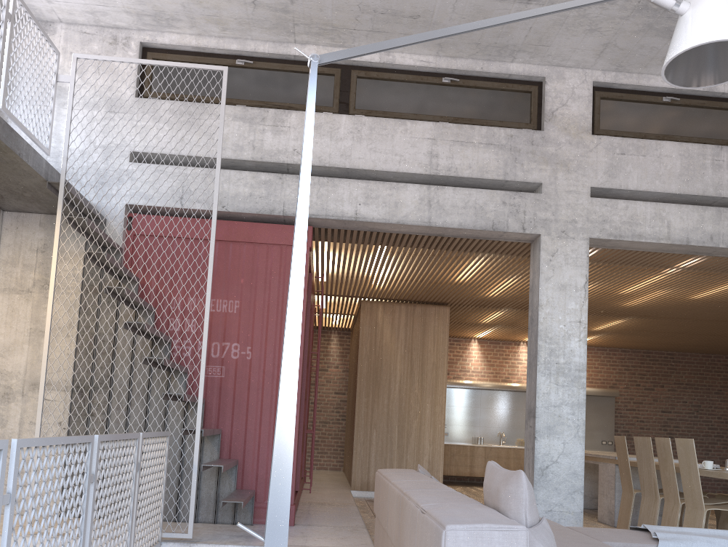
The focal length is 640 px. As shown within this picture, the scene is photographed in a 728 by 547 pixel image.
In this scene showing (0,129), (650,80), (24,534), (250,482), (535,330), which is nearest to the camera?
(24,534)

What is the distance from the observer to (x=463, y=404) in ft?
45.3

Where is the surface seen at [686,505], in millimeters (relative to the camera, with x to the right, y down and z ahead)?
(3190, 2267, 6029)

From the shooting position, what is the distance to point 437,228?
22.5 ft

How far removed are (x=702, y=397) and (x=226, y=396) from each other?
12540mm

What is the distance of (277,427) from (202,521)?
407cm

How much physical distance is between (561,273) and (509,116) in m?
1.82

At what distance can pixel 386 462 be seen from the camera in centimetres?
998

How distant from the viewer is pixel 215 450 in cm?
615

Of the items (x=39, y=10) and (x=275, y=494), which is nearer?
(x=275, y=494)

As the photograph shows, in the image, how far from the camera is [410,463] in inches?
394

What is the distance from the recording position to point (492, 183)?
7.10 m

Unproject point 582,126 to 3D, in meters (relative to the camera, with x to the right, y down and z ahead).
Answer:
(2.36, -1.56, 7.19)

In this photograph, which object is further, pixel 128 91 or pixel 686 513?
pixel 128 91

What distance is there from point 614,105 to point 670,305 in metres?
4.00

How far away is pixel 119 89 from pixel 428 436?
657 centimetres

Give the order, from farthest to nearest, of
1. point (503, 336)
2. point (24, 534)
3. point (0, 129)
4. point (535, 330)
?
point (503, 336) > point (535, 330) > point (0, 129) > point (24, 534)

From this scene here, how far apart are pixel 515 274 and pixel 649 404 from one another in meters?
8.07

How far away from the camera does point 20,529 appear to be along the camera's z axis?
261 centimetres

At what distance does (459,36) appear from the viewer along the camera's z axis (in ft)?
22.7

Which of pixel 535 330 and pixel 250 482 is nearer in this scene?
pixel 250 482

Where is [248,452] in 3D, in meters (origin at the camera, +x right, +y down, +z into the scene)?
(-1.17, 1.80, 6.27)

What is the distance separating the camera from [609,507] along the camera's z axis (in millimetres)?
8115
